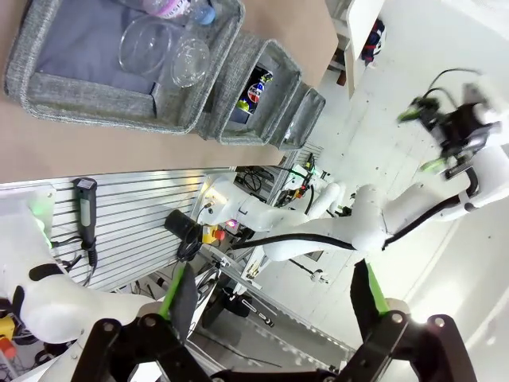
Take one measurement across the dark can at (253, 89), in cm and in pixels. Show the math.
Physical size ≈ 10.7 cm
Edge pixels: (243, 110), (266, 68)
Apparent size = √((266 - 243)² + (110 - 68)²) = 48 px
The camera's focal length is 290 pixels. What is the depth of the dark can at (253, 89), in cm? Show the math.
Depth = focal length × physical size / apparent size = 290 × 10.7 / 48 = 64.6 cm
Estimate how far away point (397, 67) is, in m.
3.107
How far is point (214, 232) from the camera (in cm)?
118.2
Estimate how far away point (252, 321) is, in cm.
389.7
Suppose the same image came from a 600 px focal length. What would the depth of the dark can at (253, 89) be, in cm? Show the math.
Depth = focal length × physical size / apparent size = 600 × 10.7 / 48 = 133.8 cm
